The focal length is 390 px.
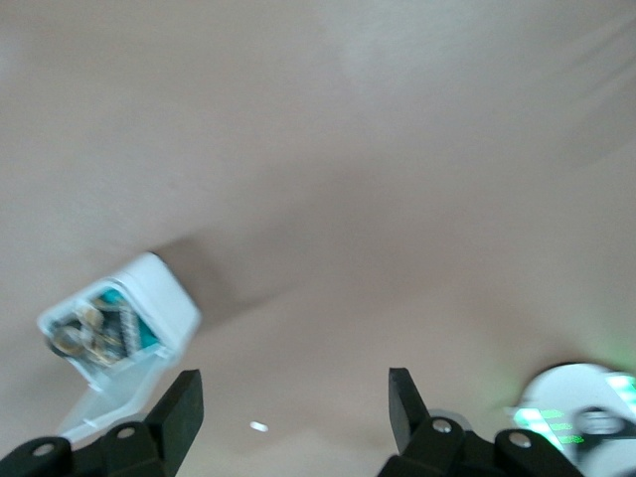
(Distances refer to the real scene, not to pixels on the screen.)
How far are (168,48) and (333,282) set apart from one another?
0.413 metres

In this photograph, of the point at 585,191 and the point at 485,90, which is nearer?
the point at 485,90

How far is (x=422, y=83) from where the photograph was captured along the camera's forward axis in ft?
1.690

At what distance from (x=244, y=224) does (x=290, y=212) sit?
7.4 cm

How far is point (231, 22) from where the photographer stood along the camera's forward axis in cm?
49.9

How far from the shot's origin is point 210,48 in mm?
511

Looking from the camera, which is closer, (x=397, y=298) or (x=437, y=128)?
(x=437, y=128)

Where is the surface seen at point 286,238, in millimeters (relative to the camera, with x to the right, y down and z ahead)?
(-53, -2, 603)

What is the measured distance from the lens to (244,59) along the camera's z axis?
51.4cm

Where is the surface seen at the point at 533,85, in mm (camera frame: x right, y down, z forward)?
(284, -206, 509)

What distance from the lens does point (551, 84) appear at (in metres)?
0.508

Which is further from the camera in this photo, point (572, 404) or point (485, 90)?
point (572, 404)

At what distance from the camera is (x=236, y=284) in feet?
2.079

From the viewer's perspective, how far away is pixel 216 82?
1.726 feet

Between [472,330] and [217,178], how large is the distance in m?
0.483

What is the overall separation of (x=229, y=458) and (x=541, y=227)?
722mm

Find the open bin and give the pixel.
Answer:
(118, 329)

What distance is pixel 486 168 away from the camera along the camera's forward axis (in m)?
0.551
